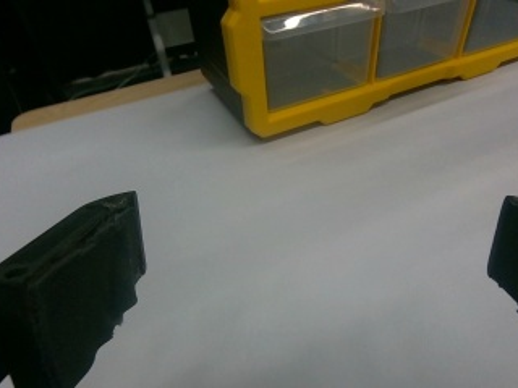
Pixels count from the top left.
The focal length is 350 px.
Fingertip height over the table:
0.10 m
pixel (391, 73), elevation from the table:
0.03 m
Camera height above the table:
0.18 m
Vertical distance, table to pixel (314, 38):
0.08 m
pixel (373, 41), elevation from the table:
0.07 m
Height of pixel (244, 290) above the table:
0.00 m
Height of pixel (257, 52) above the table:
0.09 m
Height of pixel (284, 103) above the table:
0.03 m
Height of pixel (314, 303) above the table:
0.00 m
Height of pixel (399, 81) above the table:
0.02 m
